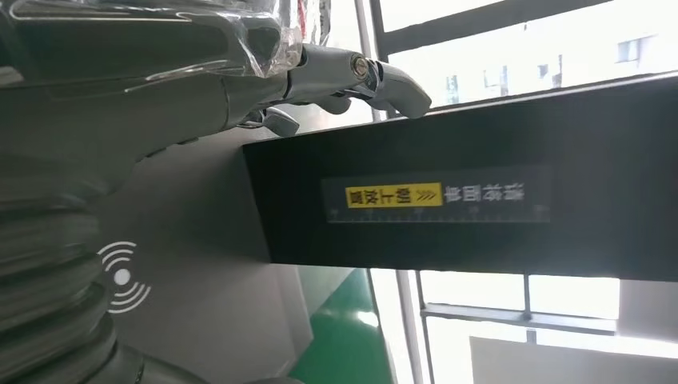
Camera-to-spot at (644, 92) range? Roughly is fine. -> Roughly 23 centimetres
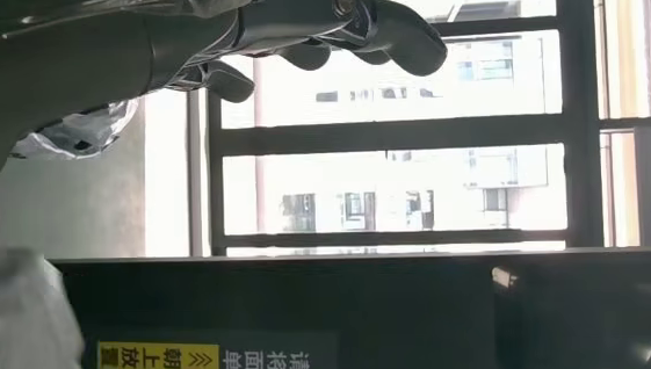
Camera-to-spot at (464, 332) range? Roughly is fine. -> Roughly 34 centimetres
